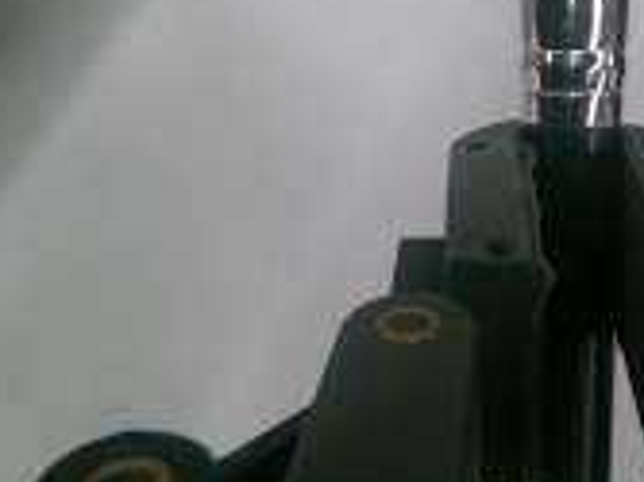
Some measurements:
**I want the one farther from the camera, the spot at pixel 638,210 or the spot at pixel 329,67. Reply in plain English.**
The spot at pixel 329,67 is further away.

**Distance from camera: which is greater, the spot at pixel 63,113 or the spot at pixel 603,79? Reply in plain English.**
My answer is the spot at pixel 63,113.

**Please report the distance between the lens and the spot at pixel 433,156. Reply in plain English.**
I'd say 0.184 m.

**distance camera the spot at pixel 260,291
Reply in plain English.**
Roughly 0.176 m.

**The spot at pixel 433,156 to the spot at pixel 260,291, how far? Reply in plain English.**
roughly 0.047 m

